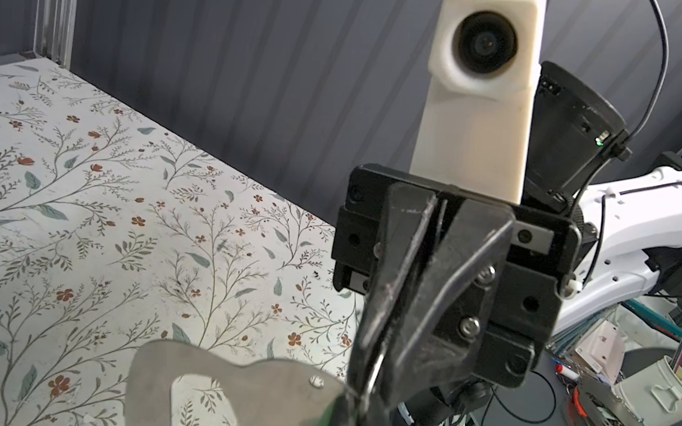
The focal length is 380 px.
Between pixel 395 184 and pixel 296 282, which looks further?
pixel 296 282

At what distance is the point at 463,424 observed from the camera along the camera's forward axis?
0.514 metres

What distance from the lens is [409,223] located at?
13.6 centimetres

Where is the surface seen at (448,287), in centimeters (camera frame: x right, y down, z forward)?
(3.3, 2.1, 11.5)

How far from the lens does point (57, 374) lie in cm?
34.9

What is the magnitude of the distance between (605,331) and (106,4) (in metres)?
1.137

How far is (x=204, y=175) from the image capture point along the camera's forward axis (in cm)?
63.4

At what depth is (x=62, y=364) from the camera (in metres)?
0.355

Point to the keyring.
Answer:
(277, 421)

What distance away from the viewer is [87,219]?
47.3cm

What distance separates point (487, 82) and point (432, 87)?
0.092 feet

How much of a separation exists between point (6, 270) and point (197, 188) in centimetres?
25.4

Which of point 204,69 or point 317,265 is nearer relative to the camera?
point 317,265

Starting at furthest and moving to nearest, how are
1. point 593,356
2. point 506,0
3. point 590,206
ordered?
point 593,356 > point 590,206 > point 506,0

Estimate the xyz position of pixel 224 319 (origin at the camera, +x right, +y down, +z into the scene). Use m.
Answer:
(-0.139, 0.119, 0.465)

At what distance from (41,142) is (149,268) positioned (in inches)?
9.24

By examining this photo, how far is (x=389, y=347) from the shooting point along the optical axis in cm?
10.0

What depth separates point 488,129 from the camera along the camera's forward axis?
0.498 ft
